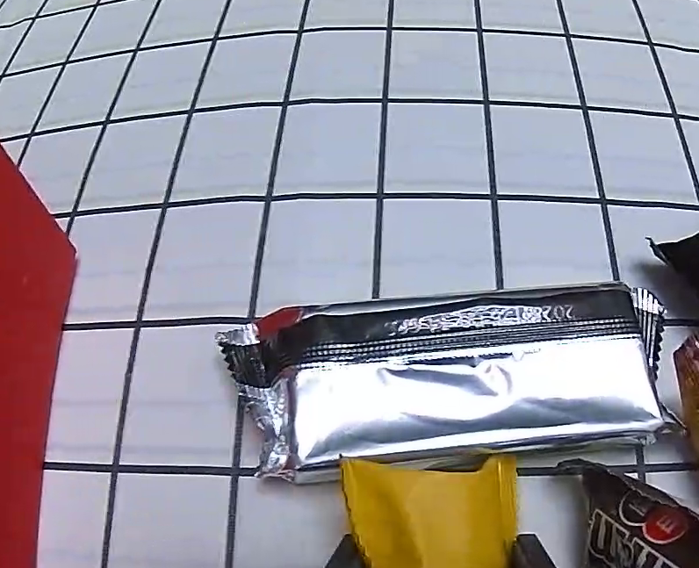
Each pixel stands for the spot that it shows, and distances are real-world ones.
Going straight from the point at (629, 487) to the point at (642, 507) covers 0.7 centimetres.
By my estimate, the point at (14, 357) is 17.9 centimetres from the camera.
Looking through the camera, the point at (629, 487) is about 13.9 centimetres away.
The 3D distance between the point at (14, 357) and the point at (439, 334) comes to 12.5 centimetres.
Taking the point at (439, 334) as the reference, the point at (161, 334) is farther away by 3.2 centimetres.
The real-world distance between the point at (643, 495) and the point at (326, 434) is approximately 8.0 centimetres.
